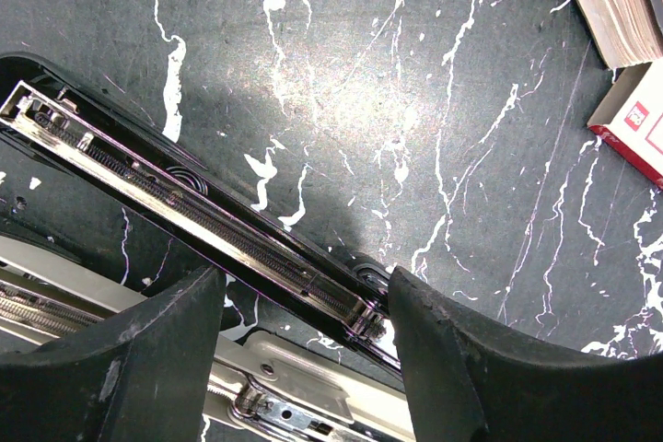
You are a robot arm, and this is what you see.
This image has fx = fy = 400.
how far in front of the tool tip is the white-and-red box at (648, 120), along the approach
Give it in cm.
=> 6 cm
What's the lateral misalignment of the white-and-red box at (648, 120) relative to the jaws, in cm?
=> 15 cm to the right
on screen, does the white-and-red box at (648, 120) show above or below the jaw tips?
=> above
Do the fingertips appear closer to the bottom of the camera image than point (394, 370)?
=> no
